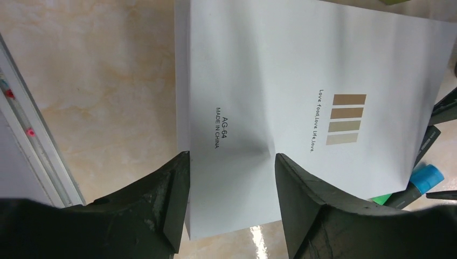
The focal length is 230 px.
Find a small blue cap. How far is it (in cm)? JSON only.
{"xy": [427, 177], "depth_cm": 27.0}
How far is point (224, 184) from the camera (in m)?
0.151
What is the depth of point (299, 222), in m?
0.093
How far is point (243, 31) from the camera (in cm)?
12.9
